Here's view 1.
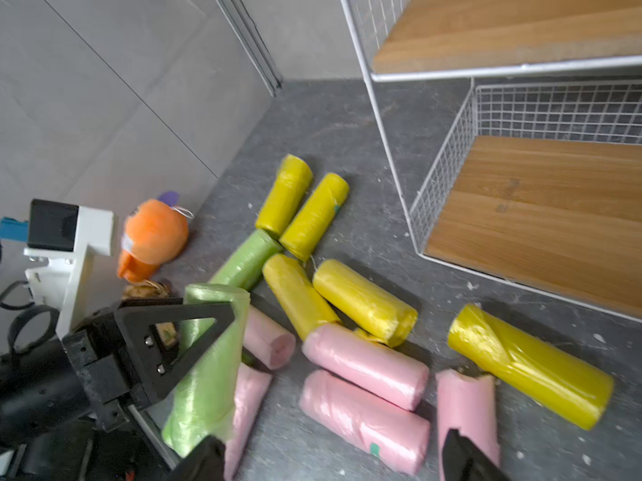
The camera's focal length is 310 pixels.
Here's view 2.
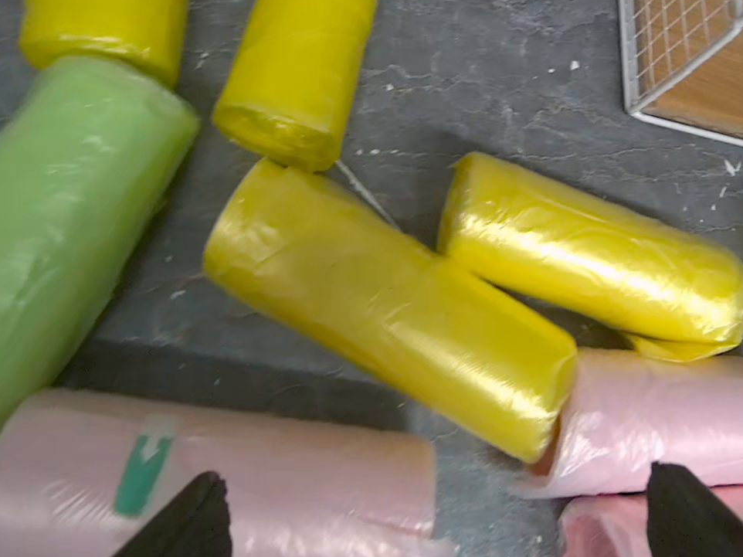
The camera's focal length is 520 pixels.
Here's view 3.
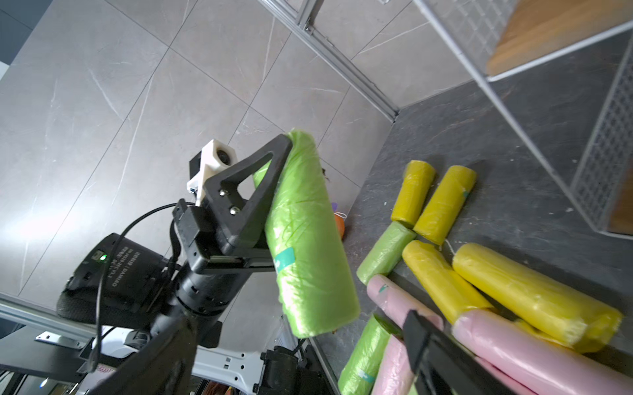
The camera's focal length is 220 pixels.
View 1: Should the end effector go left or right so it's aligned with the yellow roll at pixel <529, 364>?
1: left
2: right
2
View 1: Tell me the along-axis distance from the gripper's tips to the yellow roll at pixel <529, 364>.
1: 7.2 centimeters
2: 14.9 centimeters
2
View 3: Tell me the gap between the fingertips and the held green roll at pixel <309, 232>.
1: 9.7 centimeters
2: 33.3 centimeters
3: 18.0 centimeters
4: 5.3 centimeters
4
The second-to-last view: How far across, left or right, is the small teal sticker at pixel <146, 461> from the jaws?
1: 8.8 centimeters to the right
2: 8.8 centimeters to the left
2
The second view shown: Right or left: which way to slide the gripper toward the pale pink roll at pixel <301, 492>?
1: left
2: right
1
